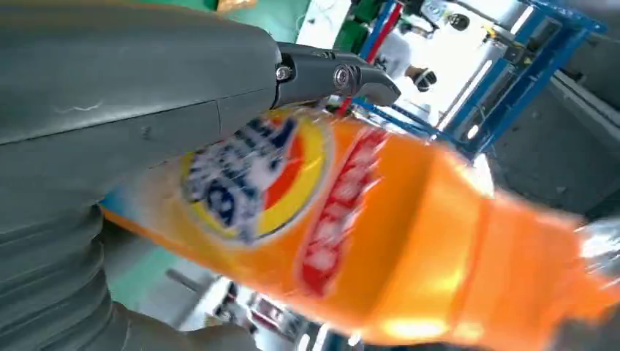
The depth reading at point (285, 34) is 32 in.
